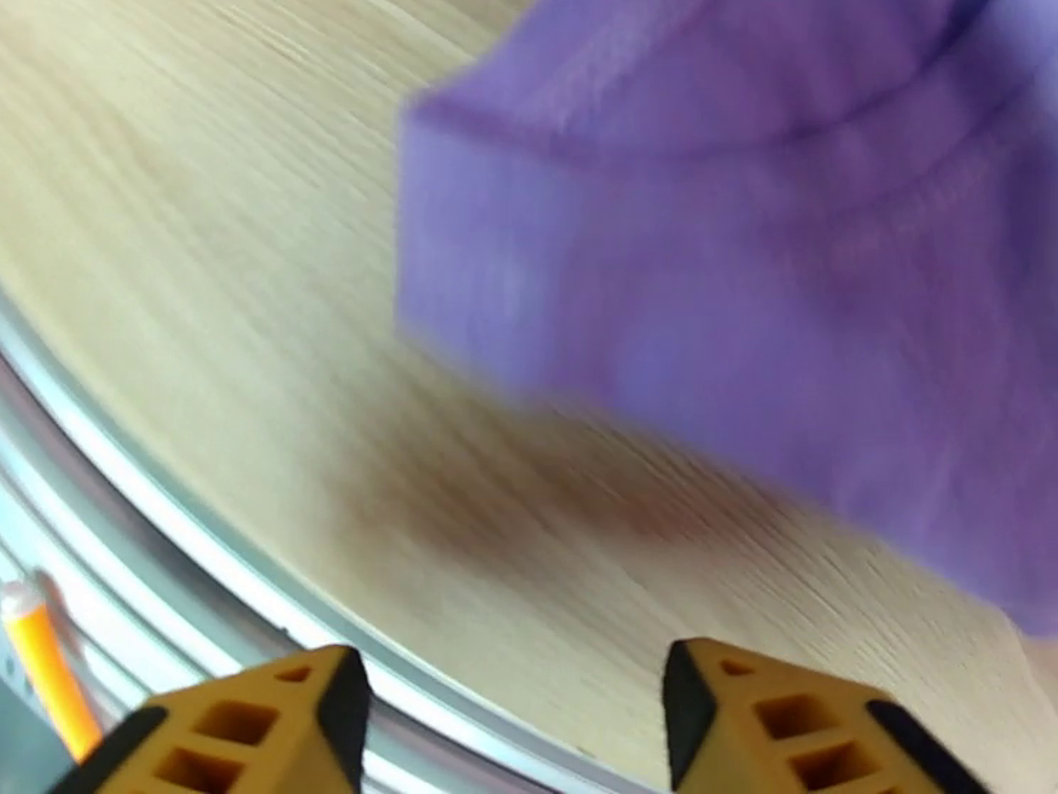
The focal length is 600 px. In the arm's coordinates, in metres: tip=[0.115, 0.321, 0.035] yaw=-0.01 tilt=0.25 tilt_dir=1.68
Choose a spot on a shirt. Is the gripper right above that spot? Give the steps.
Shirt: pixel (731, 207)
Going straight down, the gripper lands at: (520, 592)
Error right in the image ≈ 0.036 m
Error up in the image ≈ 0.075 m
Image right, in the arm's axes = (cos(yaw), sin(yaw)) = (cos(-0.01), sin(-0.01)) = (1.000, -0.010)
Image up, in the arm's axes = (-sin(yaw), cos(yaw)) = (0.010, 1.000)
Move = error right * image right + error up * image up = 0.036 * (1.000, -0.010) + 0.075 * (0.010, 1.000) = (0.037, 0.075) m
Target = tip + move = (0.115, 0.321) + (0.037, 0.075) = (0.152, 0.396) m
Distance to move = sqrt(0.037^2 + 0.075^2) = 0.084 m
Lined up (within 0.02 m)? 0.084 >= 0.02, so no
